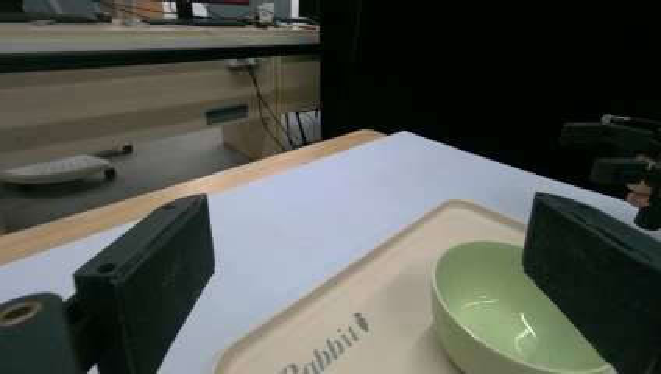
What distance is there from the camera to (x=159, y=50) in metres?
0.96

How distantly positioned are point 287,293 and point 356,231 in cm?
12.3

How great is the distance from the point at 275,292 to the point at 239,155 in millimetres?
1775

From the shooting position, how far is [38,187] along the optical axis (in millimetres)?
1534

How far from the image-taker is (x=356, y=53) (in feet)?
4.57

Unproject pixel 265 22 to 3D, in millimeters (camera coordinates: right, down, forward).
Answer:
(-283, -716, 1464)

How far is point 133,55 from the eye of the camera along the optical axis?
0.92m

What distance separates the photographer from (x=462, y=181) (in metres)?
0.54

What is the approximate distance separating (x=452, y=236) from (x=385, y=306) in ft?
0.48

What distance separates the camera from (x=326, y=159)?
0.58 metres

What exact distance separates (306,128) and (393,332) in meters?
2.05

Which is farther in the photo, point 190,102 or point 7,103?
point 190,102

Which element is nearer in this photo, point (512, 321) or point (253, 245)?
point (512, 321)

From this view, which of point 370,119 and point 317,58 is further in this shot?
point 317,58

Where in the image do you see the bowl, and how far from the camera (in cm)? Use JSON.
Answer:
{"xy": [501, 312], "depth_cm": 28.9}

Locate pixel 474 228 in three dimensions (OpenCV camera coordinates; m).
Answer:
(0.179, 0.051, 0.419)

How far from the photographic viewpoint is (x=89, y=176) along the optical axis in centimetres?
164.7

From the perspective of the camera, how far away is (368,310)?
29.5cm
